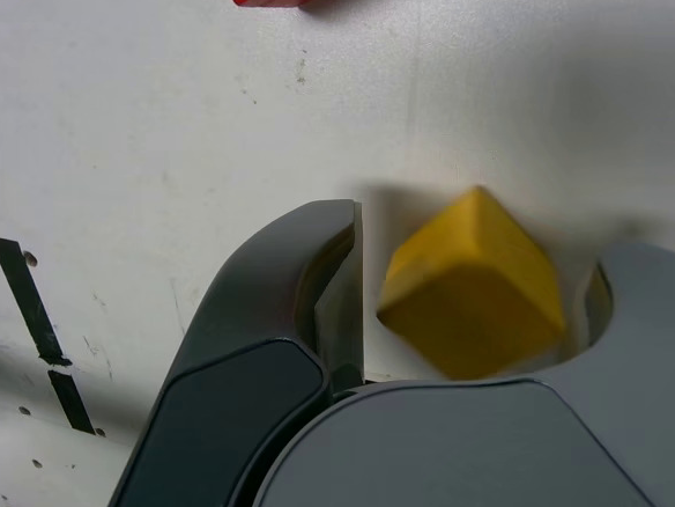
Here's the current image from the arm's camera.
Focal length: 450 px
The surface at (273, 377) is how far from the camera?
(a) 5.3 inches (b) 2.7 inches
b
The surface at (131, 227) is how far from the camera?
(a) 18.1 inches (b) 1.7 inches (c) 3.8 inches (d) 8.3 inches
d
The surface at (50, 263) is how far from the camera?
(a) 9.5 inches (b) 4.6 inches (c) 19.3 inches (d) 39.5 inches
a
